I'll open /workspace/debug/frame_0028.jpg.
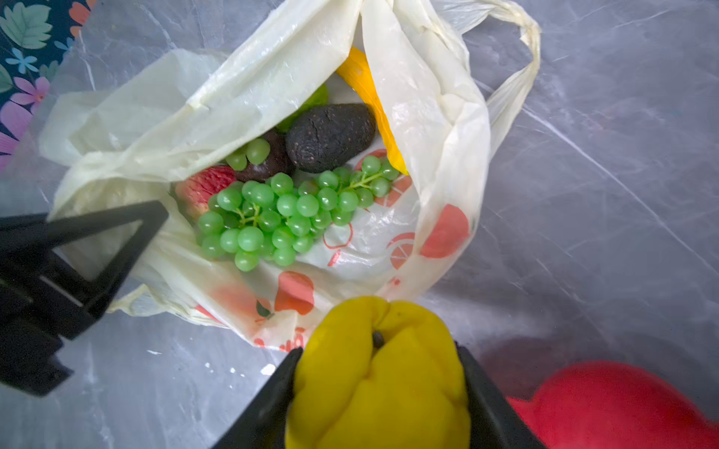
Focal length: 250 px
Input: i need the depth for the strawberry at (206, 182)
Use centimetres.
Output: 22.8 cm
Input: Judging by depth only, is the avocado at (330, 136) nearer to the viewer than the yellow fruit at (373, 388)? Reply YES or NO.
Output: NO
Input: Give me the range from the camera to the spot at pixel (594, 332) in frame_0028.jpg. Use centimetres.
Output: 19.1 cm
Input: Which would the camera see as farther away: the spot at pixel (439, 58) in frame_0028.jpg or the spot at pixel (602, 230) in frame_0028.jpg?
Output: the spot at pixel (602, 230) in frame_0028.jpg
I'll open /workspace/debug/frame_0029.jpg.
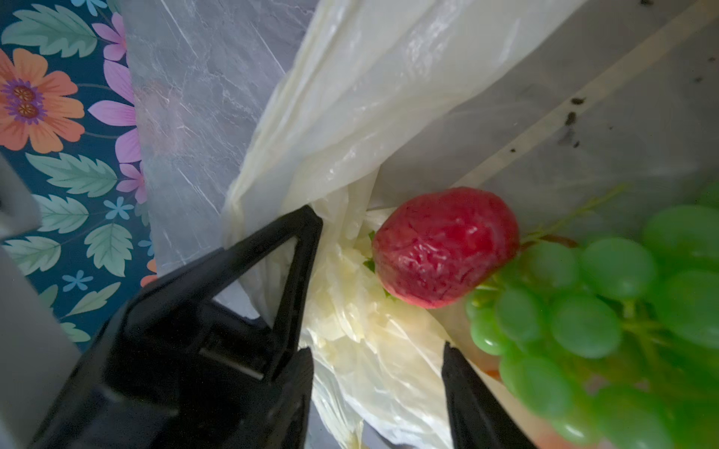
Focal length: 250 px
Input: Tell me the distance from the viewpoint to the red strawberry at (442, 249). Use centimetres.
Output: 10.2 cm
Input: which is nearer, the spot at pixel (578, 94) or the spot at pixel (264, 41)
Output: the spot at pixel (578, 94)
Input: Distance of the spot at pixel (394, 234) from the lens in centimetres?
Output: 11.2 cm
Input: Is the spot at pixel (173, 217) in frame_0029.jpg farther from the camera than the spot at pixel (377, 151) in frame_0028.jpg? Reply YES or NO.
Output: YES
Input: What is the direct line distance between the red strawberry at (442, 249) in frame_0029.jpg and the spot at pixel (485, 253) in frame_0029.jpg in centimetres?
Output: 1.6 cm
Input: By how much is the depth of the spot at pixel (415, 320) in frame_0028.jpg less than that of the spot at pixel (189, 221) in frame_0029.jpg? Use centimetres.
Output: 20.1 cm
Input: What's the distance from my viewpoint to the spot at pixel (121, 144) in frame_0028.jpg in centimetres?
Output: 16.0 cm
